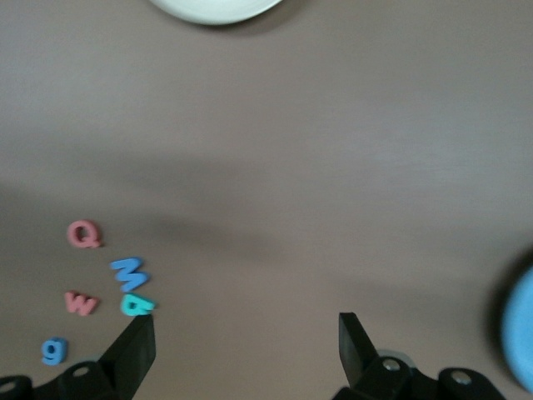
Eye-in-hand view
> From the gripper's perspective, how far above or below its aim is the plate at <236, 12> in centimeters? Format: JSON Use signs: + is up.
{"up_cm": 22.7}
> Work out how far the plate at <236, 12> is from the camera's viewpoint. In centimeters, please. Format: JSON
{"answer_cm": 31.5}
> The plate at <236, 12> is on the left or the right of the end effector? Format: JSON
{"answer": "left"}
